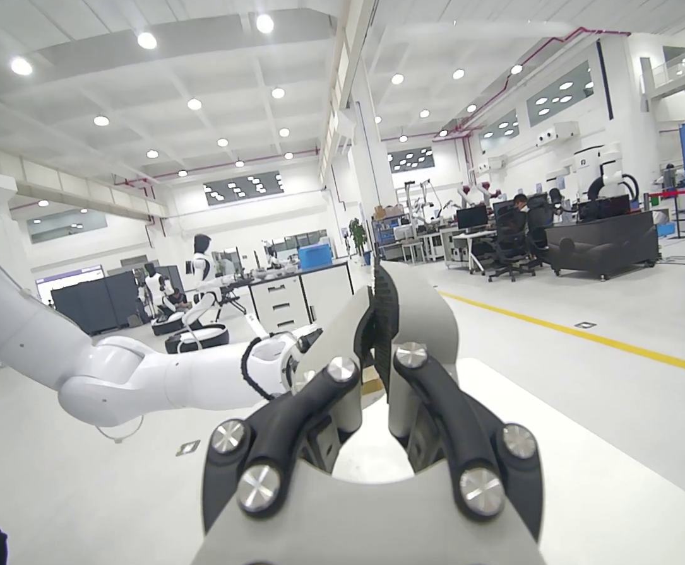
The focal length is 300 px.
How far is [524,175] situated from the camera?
6.903 metres

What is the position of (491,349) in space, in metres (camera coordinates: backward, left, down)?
(-2.347, -1.227, 0.534)

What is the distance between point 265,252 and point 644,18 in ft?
26.062

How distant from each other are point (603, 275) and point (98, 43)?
270.52 inches

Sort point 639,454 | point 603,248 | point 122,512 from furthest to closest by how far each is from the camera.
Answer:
point 603,248
point 122,512
point 639,454

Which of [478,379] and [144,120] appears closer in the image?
[478,379]

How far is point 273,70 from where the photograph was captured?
4.698m

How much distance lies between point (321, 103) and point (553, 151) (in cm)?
530.2

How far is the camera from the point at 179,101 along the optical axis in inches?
195.05

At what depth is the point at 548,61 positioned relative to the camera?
561.1 cm

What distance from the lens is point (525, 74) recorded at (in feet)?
20.713

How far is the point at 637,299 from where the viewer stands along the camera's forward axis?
96.92 inches

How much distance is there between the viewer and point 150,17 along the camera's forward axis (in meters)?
3.253

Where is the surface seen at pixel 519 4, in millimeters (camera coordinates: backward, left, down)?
(-3643, -2383, -3790)

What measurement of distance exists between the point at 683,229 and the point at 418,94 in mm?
5737

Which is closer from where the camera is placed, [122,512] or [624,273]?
[122,512]

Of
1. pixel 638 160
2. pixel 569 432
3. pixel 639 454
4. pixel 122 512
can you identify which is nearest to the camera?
pixel 569 432

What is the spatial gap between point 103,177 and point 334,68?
5.712 m

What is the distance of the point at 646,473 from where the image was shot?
1.032 feet

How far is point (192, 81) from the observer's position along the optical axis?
4.583 meters

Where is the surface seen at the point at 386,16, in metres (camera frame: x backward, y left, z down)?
(-3.656, -0.568, -3.423)

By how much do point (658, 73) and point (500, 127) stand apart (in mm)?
3210
